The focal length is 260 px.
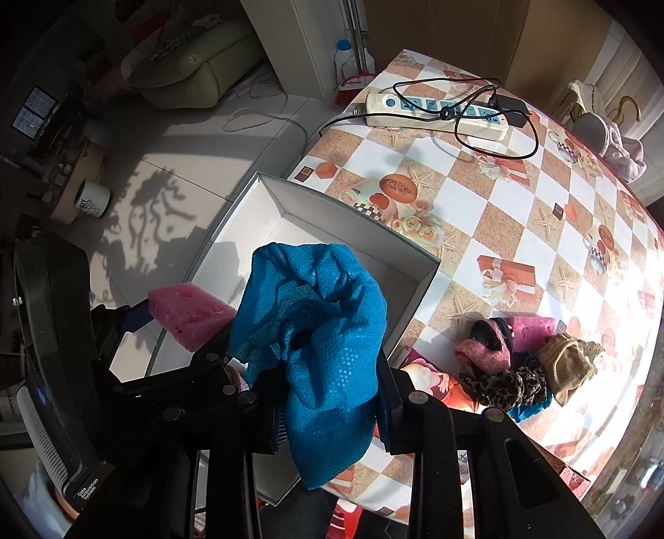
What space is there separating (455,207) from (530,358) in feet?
0.71

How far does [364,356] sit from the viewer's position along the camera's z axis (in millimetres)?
86

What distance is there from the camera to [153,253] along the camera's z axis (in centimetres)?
107.7

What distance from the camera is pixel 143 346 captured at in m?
1.02

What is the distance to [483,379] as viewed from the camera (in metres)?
0.20

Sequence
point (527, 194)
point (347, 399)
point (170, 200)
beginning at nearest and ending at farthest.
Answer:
point (347, 399) < point (527, 194) < point (170, 200)

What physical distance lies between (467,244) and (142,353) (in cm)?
142.4

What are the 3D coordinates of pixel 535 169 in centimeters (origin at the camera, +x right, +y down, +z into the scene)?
(32.0, -18.2, 28.5)

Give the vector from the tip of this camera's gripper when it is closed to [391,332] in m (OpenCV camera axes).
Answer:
(0.065, 0.020, 0.158)

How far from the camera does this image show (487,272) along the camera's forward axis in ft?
0.93

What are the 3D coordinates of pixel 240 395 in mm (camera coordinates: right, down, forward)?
(-32, 38, 77)

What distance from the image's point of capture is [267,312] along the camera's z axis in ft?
0.34

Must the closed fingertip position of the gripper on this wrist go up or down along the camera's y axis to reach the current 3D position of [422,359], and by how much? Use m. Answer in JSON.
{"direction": "down", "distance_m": 0.035}

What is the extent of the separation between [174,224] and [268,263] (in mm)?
1267

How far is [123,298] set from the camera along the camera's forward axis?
1.08m

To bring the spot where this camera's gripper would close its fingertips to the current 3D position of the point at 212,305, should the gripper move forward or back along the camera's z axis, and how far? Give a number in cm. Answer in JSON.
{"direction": "forward", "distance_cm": 4.3}

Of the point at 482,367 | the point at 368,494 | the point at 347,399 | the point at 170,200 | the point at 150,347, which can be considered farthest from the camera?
the point at 170,200

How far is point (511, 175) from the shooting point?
0.956 feet

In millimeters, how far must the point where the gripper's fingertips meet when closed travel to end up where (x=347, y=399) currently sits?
48

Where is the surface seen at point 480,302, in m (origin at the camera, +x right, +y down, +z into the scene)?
(0.179, 0.023, 0.278)

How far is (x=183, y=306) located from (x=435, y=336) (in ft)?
0.86

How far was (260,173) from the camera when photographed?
24.1 cm

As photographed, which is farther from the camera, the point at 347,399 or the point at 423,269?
the point at 423,269

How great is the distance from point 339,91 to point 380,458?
1180mm

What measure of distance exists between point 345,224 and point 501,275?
21.0 cm

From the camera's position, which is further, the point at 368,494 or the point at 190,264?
the point at 190,264

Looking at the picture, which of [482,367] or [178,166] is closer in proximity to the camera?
[482,367]
